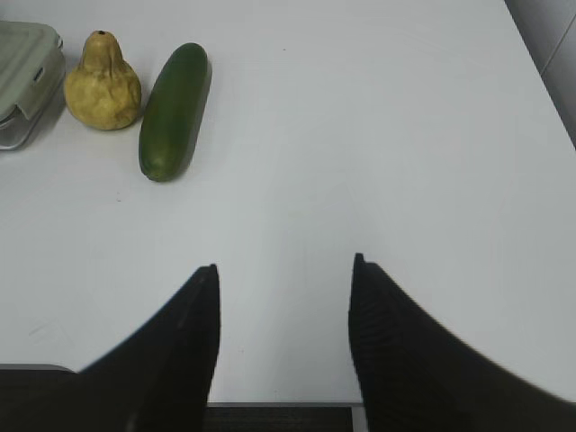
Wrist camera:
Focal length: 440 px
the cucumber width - 5.7 cm
